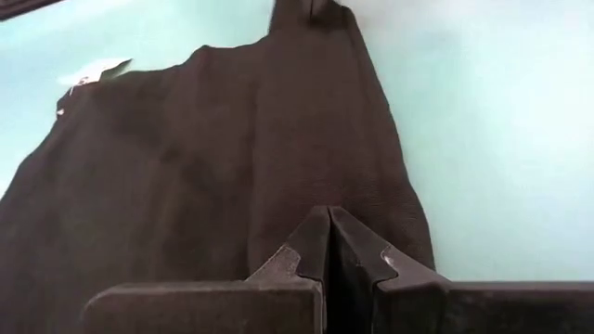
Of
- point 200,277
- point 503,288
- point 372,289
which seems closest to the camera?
point 503,288

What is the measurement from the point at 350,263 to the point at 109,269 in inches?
5.65

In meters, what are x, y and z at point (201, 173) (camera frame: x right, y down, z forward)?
(-0.057, 0.002, 0.174)

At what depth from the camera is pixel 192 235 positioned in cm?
15.5

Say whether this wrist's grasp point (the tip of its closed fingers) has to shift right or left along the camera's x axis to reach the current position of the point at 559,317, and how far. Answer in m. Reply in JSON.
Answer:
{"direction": "right", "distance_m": 0.021}

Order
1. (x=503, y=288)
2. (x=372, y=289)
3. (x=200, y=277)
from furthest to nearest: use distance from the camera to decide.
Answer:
(x=200, y=277), (x=372, y=289), (x=503, y=288)

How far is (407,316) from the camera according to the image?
45 mm

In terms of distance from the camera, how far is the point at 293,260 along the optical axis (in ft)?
0.220

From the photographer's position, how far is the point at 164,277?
0.145 meters

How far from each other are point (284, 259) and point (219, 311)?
0.032m

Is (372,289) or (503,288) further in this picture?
(372,289)

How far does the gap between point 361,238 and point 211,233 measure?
3.85 inches

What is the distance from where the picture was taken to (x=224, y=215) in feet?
0.515

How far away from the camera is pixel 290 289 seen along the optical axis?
0.035 metres

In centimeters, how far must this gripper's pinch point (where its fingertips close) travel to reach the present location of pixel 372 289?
5.0

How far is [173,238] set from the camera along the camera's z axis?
6.11 inches

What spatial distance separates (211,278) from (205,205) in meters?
0.040

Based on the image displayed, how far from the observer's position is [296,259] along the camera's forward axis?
67mm

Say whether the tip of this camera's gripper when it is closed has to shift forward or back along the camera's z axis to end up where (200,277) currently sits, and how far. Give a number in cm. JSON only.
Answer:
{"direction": "forward", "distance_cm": 3.2}

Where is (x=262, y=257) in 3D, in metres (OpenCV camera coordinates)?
(-0.016, 0.038, 0.129)

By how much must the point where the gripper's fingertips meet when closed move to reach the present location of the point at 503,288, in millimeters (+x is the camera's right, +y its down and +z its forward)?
(14, -5, -74)

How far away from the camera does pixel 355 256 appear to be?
7.0 cm

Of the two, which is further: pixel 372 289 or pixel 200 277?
pixel 200 277

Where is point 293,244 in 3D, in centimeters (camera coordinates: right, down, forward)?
(-0.1, 1.9, 7.5)
